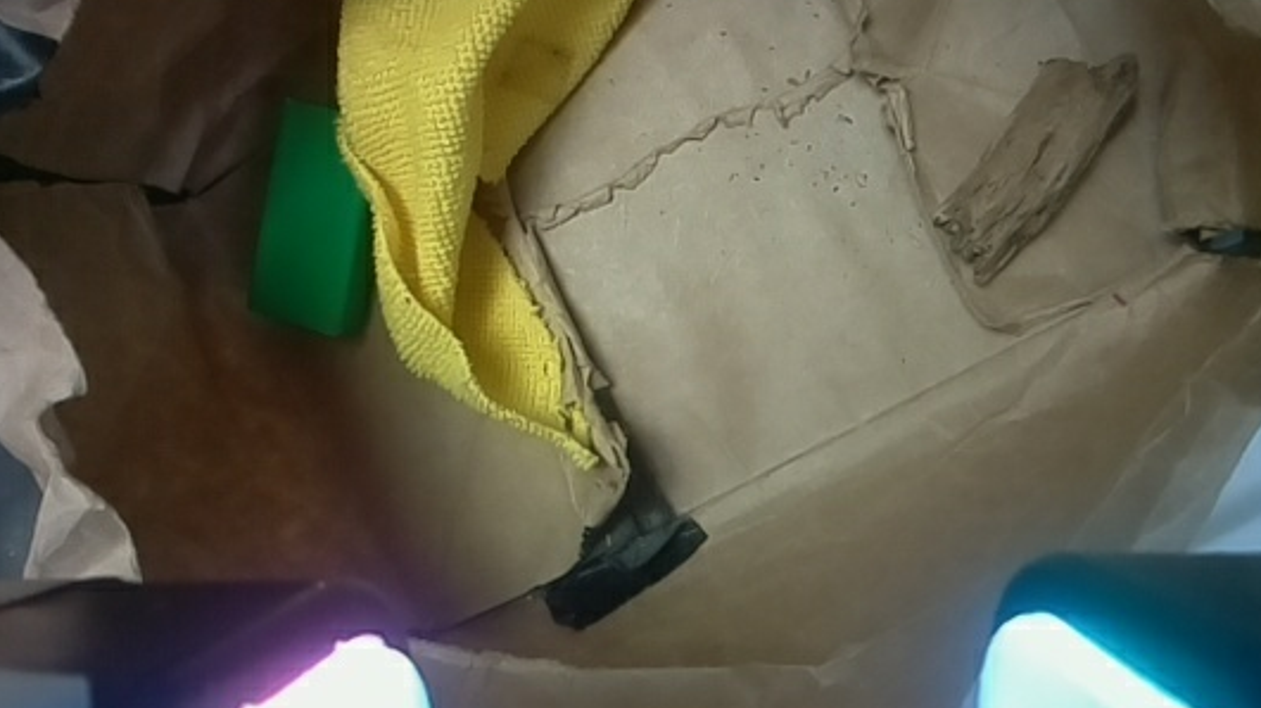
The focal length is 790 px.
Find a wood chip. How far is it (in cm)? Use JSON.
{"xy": [1036, 167], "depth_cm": 20.4}
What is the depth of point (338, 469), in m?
0.23
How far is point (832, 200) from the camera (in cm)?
21.6
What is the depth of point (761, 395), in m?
0.22
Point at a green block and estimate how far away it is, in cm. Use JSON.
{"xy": [312, 222], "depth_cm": 21.3}
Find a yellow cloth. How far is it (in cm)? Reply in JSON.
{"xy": [480, 62], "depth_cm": 18.4}
